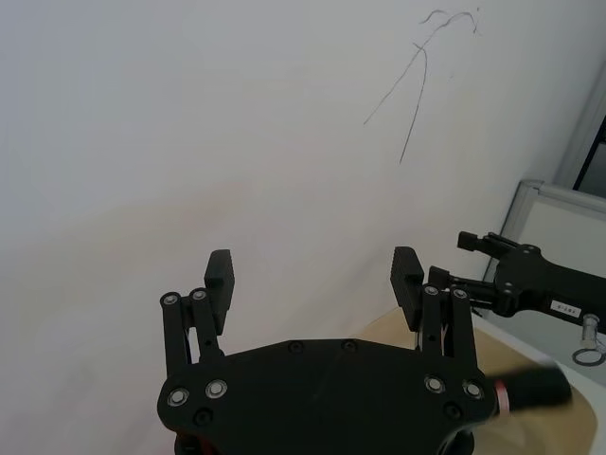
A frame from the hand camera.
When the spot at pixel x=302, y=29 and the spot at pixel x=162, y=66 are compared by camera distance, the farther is the spot at pixel x=302, y=29.
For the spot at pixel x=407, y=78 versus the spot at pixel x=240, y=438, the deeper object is the spot at pixel x=407, y=78.
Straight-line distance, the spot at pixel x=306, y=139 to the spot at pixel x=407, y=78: 12cm.
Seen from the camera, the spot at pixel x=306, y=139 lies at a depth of 28cm.
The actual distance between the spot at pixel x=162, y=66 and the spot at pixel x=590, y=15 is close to 73cm.
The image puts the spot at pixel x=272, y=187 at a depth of 27cm.
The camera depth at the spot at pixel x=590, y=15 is 61cm.
